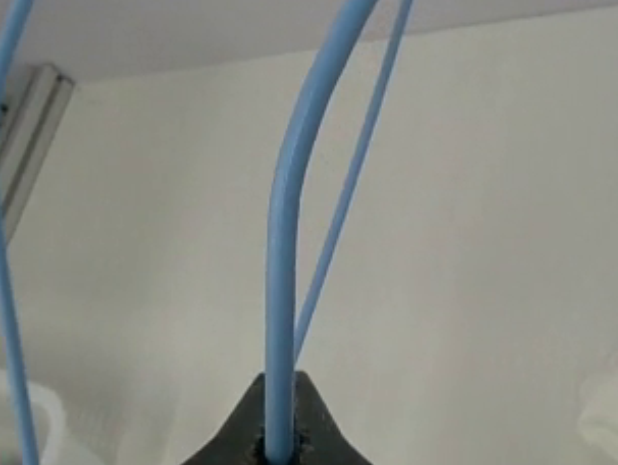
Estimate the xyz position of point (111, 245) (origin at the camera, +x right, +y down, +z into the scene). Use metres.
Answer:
(-0.185, 0.013, 0.747)

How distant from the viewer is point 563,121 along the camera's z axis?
57.4cm

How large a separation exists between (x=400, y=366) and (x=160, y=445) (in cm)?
20.5

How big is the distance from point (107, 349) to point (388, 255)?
26.6 cm

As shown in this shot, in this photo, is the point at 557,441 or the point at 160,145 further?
the point at 160,145

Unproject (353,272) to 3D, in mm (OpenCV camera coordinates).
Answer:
(33, 30, 601)

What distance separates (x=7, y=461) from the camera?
0.65 meters

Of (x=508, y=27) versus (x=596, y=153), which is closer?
(x=596, y=153)

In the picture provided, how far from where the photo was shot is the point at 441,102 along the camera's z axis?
636 millimetres

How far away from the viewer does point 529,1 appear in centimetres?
61.6

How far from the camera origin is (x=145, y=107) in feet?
2.68

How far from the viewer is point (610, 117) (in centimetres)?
55.8

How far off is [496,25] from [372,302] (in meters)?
0.25

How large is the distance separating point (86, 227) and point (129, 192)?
56mm

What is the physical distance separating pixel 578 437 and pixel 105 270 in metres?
0.45

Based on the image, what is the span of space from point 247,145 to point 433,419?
1.030 ft

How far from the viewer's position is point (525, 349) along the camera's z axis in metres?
0.51

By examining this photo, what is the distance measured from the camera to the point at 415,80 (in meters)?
0.66

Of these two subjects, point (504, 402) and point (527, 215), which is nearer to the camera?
point (504, 402)

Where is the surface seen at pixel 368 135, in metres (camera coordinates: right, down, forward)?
(0.047, -0.077, 0.646)

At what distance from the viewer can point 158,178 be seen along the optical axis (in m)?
0.76

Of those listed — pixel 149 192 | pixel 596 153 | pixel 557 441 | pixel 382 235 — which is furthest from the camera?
pixel 149 192

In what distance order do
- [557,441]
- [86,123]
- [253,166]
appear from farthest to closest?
[86,123]
[253,166]
[557,441]
